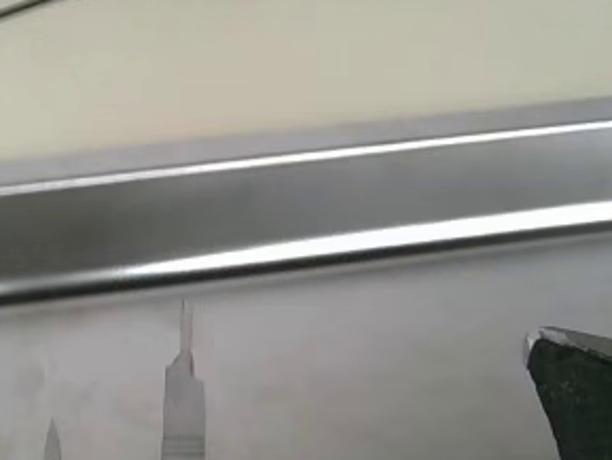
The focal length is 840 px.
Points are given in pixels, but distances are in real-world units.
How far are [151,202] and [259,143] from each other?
31 millimetres

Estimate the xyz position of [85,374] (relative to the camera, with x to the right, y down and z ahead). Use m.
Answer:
(-0.052, 0.034, 0.189)

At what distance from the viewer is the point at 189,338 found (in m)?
0.201

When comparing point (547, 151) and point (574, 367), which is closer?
point (574, 367)

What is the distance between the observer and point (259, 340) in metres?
0.203

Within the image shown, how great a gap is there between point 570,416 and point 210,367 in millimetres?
112

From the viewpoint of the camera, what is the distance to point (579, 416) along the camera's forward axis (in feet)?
0.314

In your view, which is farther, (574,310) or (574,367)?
(574,310)

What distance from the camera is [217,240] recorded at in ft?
0.710

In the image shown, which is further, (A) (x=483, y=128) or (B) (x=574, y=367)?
(A) (x=483, y=128)

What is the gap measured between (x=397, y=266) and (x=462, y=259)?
0.060ft

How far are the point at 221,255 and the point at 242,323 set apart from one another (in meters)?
0.020

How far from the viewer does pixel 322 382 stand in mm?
197

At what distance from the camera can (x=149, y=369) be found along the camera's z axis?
0.634 feet

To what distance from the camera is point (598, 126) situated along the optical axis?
0.235 metres

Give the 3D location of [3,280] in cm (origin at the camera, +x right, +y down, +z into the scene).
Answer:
(-7.5, 1.3, 19.9)

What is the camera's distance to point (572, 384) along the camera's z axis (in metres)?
0.097

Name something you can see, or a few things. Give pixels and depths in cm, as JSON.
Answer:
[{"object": "tray", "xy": [350, 193], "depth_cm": 22.3}]
